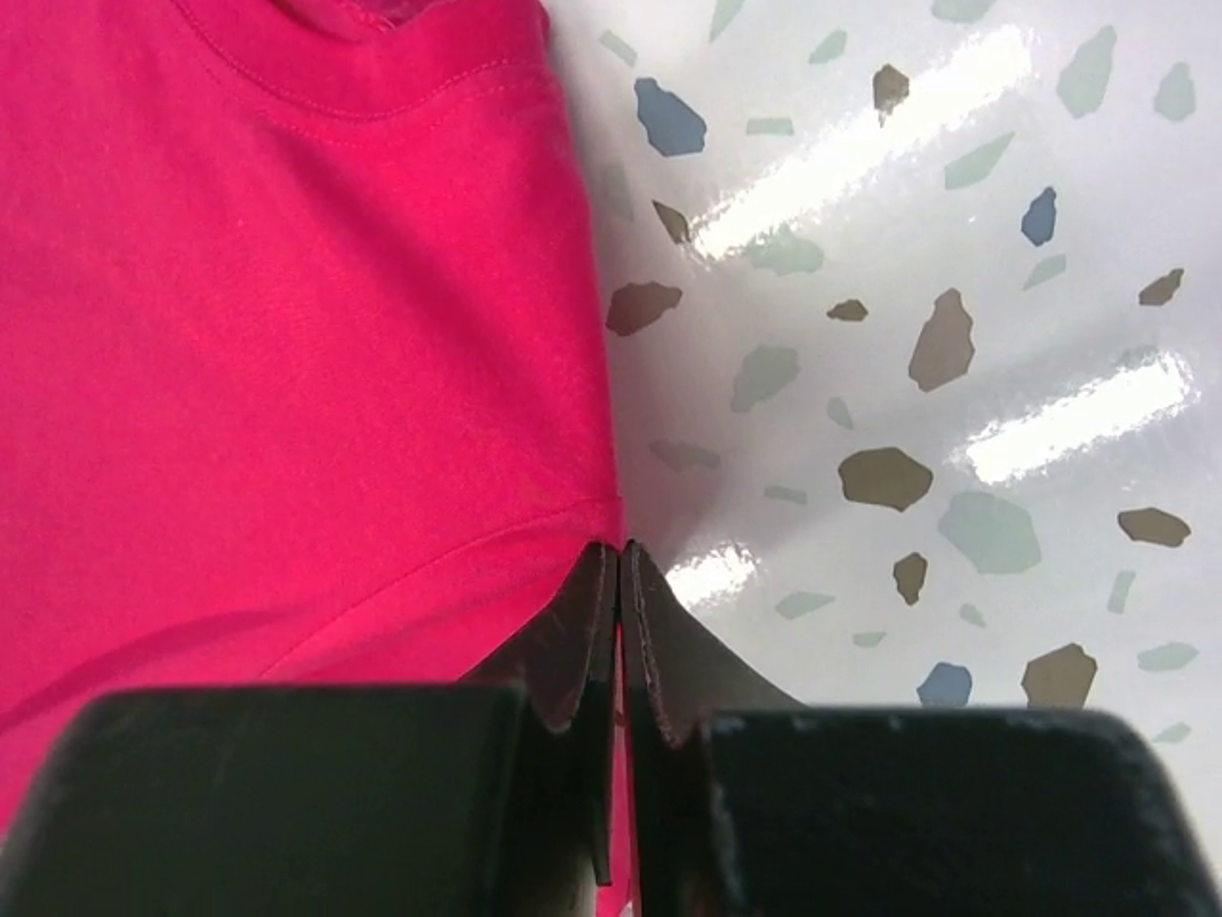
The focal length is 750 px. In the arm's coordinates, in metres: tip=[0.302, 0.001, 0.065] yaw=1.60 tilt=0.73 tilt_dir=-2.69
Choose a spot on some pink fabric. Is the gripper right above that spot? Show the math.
Pink fabric: at (308, 449)
Going straight down, the gripper lands at: (693, 494)
Error right in the picture ~ -0.119 m
Error up in the picture ~ 0.006 m
Picture right, in the arm's axes = (cos(yaw), sin(yaw)) = (cos(1.60), sin(1.60)) = (-0.029, 1.000)
Picture up, in the arm's axes = (-sin(yaw), cos(yaw)) = (-1.000, -0.029)
Move = error right * picture right + error up * picture up = -0.119 * (-0.029, 1.000) + 0.006 * (-1.000, -0.029) = (-0.003, -0.119) m
Target = tip + move = (0.302, 0.001) + (-0.003, -0.119) = (0.299, -0.118) m
Length of the move = sqrt((-0.003)**2 + (-0.119)**2) = 0.119 m
Lined up (within 0.02 m)? 0.119 >= 0.02, so no
